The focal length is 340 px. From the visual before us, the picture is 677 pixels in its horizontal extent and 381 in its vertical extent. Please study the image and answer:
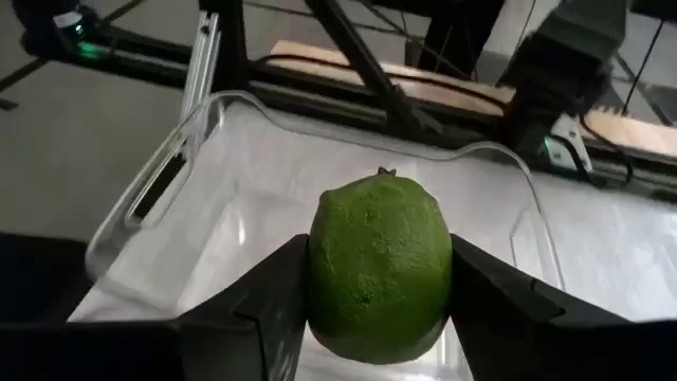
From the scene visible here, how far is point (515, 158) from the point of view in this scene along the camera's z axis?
401mm

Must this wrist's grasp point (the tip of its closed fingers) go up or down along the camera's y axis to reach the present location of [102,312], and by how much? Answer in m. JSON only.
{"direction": "down", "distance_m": 0.071}

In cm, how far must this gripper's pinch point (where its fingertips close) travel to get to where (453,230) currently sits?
25.4

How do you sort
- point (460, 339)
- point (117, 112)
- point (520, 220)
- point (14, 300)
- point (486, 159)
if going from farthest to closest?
point (117, 112)
point (486, 159)
point (520, 220)
point (14, 300)
point (460, 339)

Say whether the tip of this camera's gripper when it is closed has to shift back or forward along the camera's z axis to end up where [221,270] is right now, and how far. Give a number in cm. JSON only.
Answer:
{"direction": "forward", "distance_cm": 17.5}

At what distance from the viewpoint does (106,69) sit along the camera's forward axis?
0.434 m

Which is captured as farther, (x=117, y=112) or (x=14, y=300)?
(x=117, y=112)

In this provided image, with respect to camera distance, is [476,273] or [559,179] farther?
[559,179]

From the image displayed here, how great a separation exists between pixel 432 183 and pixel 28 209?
1334mm

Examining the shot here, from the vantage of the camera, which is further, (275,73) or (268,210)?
(275,73)

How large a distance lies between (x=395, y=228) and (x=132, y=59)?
484mm

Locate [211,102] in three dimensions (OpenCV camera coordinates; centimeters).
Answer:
(-13.4, -9.2, 34.7)

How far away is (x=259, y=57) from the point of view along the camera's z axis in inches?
18.40

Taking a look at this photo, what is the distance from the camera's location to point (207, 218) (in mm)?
316

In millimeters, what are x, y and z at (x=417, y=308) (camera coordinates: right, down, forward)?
(19, 29, 85)

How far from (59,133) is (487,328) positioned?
170.3cm

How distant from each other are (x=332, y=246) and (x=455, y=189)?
31.5cm

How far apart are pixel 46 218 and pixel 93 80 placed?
0.778 m

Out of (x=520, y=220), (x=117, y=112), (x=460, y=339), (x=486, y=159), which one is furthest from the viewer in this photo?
(x=117, y=112)

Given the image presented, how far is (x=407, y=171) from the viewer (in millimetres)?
387

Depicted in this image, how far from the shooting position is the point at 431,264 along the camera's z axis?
0.284ft

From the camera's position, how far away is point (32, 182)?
1167 mm

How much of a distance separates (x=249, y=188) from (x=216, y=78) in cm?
14.3

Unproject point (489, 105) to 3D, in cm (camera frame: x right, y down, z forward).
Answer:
(19.8, -11.7, 45.7)

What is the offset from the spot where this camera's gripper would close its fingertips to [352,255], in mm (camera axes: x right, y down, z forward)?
(-8, -2, -22)

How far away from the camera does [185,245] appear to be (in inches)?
11.64

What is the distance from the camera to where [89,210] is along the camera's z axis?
1.113m
